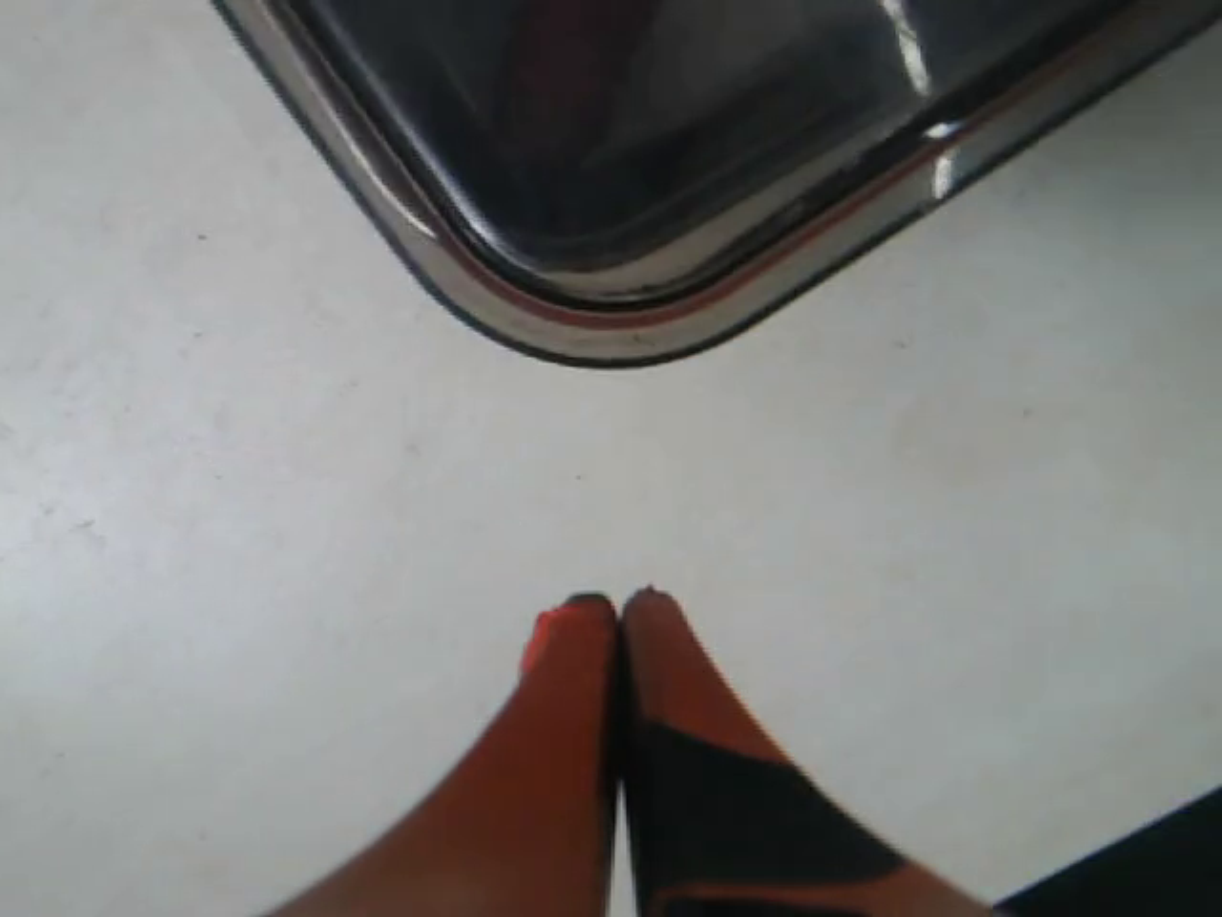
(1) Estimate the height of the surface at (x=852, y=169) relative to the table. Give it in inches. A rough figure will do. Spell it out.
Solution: Three inches.
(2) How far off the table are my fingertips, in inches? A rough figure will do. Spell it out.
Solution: Five inches.
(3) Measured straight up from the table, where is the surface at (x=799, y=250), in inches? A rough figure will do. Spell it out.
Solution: Three inches.
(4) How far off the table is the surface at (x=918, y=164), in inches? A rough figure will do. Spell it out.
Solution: Three inches.
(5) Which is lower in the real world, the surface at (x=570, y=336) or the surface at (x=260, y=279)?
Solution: The surface at (x=260, y=279).
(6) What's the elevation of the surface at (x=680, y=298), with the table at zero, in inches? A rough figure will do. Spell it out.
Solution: Three inches.
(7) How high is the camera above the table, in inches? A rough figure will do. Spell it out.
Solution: Nine inches.
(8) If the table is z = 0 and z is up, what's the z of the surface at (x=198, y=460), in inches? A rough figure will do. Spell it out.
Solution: Zero inches.
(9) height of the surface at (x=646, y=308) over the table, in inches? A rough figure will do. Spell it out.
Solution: Three inches.
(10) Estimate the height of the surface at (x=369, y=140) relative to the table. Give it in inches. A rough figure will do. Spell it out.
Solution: Three inches.
